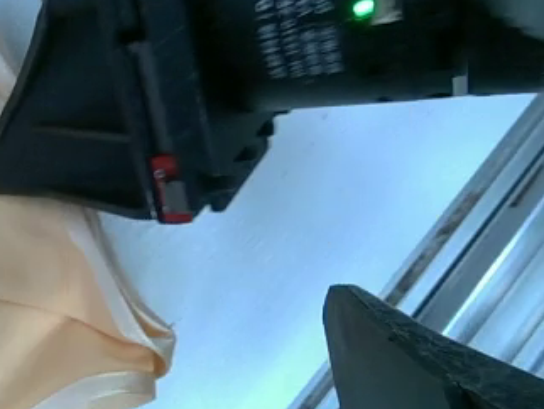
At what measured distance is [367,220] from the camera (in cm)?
30.6

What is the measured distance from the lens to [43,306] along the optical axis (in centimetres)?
23.2

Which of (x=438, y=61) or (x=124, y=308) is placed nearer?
(x=438, y=61)

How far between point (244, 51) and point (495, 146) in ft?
0.70

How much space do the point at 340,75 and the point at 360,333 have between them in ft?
0.21

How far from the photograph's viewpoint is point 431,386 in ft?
0.29

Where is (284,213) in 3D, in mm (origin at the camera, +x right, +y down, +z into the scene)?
(5, 4, 286)

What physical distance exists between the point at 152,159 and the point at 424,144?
17.8 cm

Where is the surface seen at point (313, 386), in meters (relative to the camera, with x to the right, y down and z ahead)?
(0.018, 0.082, 0.300)

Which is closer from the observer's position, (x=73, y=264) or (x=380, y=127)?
(x=73, y=264)

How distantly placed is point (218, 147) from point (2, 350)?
123mm

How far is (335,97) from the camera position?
16.1cm

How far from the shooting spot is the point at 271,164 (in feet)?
0.92

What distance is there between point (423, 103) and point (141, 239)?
0.14 metres

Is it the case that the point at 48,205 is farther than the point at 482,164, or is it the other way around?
the point at 482,164

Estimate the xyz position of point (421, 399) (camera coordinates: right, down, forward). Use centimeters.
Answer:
(1.8, 2.4, 8.4)

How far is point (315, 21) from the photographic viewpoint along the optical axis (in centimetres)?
14.7

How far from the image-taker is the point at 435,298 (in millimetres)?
333

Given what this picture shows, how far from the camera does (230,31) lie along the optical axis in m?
0.15

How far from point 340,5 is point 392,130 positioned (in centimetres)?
16.9

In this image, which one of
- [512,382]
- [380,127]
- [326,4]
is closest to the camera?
[512,382]

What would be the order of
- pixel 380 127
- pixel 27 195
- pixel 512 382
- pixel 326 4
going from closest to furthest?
pixel 512 382 → pixel 326 4 → pixel 27 195 → pixel 380 127

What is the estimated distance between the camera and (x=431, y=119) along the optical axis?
317 millimetres
